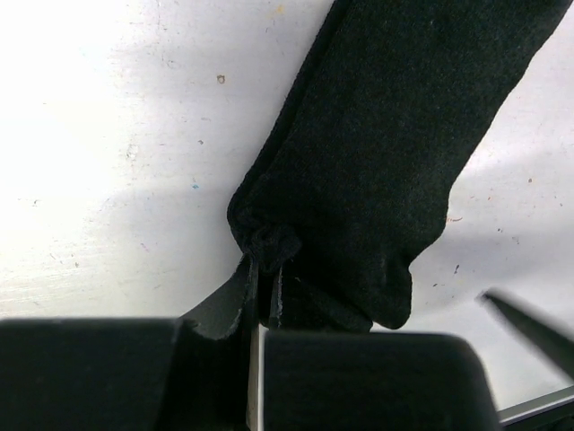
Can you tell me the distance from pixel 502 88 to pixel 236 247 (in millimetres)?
137

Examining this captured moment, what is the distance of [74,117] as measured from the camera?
0.11 m

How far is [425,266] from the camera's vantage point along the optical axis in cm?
19.7

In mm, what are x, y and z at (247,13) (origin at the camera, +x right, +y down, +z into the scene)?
(-12, -66, 113)

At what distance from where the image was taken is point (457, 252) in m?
0.20

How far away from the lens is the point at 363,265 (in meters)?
0.17

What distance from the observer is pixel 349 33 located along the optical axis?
12.3 centimetres

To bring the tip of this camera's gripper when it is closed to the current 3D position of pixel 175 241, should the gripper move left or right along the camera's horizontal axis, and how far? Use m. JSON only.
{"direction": "left", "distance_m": 0.039}

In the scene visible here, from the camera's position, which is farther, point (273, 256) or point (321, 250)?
point (321, 250)

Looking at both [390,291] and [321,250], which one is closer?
[321,250]

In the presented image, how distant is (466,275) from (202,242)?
162 mm

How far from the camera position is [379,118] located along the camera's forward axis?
141 millimetres

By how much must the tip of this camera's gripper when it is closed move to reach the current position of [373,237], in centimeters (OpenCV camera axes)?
(4.7, -0.8, 1.7)

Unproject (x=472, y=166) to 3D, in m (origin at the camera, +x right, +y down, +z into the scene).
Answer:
(0.093, -0.026, 0.174)

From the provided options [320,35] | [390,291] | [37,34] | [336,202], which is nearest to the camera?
[37,34]

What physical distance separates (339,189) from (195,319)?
0.09 metres

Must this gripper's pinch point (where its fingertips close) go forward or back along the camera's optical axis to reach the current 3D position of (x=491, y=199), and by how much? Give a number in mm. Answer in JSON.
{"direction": "forward", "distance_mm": 40}

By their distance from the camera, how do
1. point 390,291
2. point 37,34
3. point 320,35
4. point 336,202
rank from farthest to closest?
point 390,291 → point 336,202 → point 320,35 → point 37,34

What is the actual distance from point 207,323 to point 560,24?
190 millimetres

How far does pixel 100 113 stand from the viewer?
0.369ft

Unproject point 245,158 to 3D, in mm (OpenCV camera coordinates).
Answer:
(-15, -23, 135)

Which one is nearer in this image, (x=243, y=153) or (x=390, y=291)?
(x=243, y=153)

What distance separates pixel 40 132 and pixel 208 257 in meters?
0.07

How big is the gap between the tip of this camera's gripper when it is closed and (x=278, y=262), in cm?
2.1

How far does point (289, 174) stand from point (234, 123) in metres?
0.03

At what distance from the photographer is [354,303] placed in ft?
0.59

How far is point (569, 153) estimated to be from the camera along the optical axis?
0.19 meters
